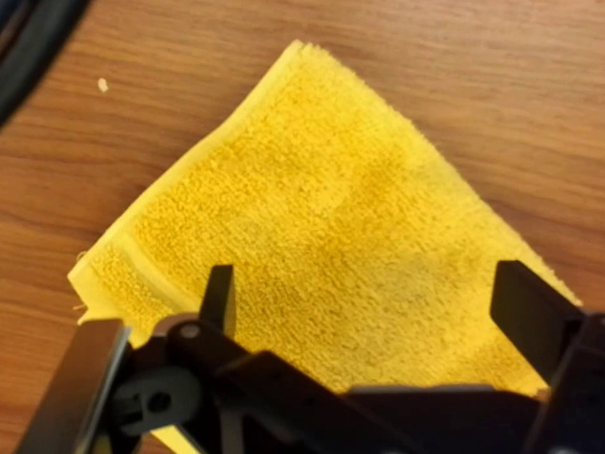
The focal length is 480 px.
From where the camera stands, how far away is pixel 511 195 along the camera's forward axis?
0.709ft

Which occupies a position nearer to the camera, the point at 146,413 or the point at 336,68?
the point at 146,413

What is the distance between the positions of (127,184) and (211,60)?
0.07 meters

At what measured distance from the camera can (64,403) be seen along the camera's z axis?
8.6 centimetres

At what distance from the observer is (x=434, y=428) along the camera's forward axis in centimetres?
8.4

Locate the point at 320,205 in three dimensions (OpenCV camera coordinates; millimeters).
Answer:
(8, -9, 208)

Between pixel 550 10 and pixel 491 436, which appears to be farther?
pixel 550 10

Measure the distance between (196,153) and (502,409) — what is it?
0.523ft

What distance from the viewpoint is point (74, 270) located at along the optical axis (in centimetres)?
21.3

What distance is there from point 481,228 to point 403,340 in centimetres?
5.9

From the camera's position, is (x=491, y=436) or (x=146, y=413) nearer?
(x=491, y=436)

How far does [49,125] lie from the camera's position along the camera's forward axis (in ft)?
0.71

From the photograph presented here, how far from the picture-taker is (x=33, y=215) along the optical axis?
0.732 feet

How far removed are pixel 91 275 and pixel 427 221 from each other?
0.15 m

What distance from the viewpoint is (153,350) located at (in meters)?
0.11

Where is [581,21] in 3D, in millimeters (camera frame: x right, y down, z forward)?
(114, -84, 201)

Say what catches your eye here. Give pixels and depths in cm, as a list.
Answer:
- cloth (322, 193): 20.7 cm
- table (583, 121): 20.9 cm

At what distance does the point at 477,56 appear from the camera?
0.672 ft
